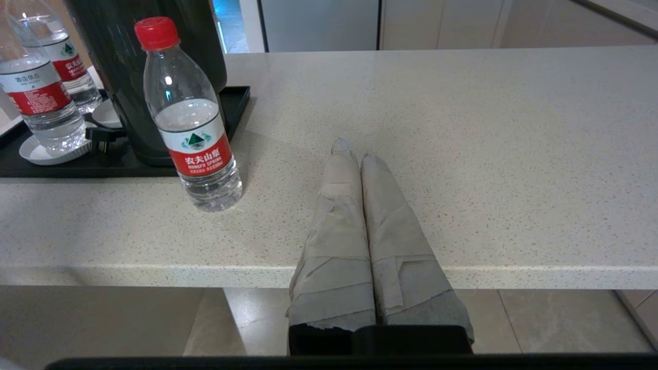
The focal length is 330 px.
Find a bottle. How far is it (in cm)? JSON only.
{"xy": [179, 93], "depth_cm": 29.2}
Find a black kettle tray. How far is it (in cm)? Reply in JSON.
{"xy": [115, 163], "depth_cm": 46.3}
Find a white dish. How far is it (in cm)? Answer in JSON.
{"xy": [33, 152], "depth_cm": 47.6}
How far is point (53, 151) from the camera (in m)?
0.46
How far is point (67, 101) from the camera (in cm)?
46.8
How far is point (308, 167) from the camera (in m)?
0.44
